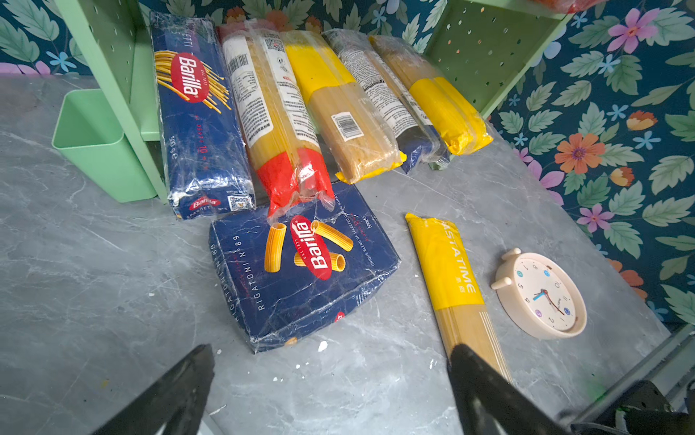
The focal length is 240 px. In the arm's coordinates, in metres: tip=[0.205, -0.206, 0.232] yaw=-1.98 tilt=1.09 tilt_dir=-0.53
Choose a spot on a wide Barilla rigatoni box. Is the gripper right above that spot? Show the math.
Wide Barilla rigatoni box: at (300, 270)
Going straight down, the gripper lands at: (285, 387)
Offset right in the picture: about 0.001 m
Offset up in the picture: about 0.103 m
Picture right, in the arm's axes = (cos(yaw), sin(yaw)) = (cos(-1.98), sin(-1.98)) = (-0.398, -0.917)
Picture up, in the arm's axes = (-sin(yaw), cos(yaw)) = (0.917, -0.398)
Move = offset right * picture right + offset up * picture up = 0.001 * (-0.398, -0.917) + 0.103 * (0.917, -0.398) = (0.094, -0.042) m
New position = tip + move = (0.205, -0.206) + (0.094, -0.042) = (0.299, -0.248) m
Distance to move = sqrt(0.094^2 + (-0.042)^2) = 0.103 m
Lined up (within 0.02 m)? 0.103 >= 0.02, so no
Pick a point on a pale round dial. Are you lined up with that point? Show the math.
Pale round dial: at (544, 292)
Going straight down, the gripper lands at: (285, 387)
Offset right in the picture: about 0.390 m
Offset up in the picture: about 0.116 m
Picture right, in the arm's axes = (cos(yaw), sin(yaw)) = (cos(-1.98), sin(-1.98)) = (-0.398, -0.917)
Picture up, in the arm's axes = (-sin(yaw), cos(yaw)) = (0.917, -0.398)
Move = offset right * picture right + offset up * picture up = 0.390 * (-0.398, -0.917) + 0.116 * (0.917, -0.398) = (-0.049, -0.404) m
New position = tip + move = (0.205, -0.206) + (-0.049, -0.404) = (0.156, -0.610) m
Distance to move = sqrt((-0.049)^2 + (-0.404)^2) = 0.407 m
Lined up (within 0.02 m)? 0.407 >= 0.02, so no
